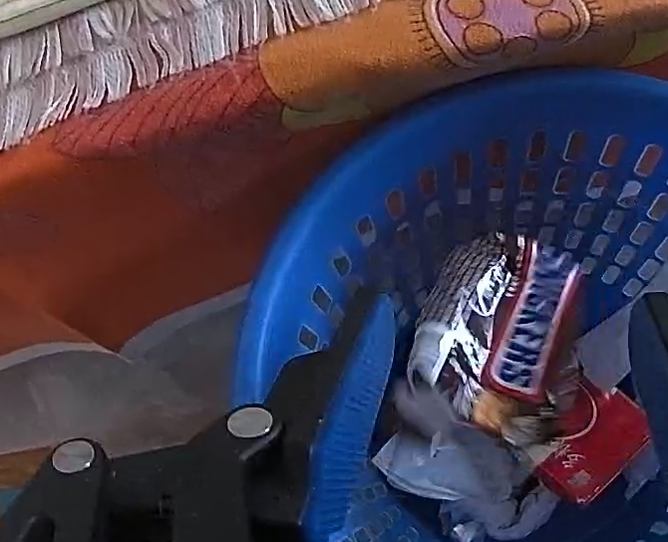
[INFO] sensor-to-point [293, 272] distance: 22.0 centimeters
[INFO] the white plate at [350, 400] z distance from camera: not in frame
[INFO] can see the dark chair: N
[INFO] red packet position in the image: [593, 441]
